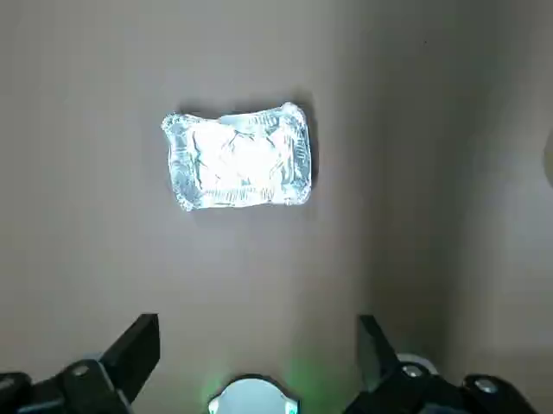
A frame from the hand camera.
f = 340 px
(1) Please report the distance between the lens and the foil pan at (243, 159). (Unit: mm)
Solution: That's 557 millimeters.
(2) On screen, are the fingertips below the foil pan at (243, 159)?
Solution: Yes.
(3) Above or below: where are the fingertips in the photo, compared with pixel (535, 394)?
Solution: In the photo, the fingertips are above pixel (535, 394).
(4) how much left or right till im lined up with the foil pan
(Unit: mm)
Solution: 56 millimeters to the left, approximately.
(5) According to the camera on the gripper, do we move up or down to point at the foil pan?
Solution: In the picture, up.
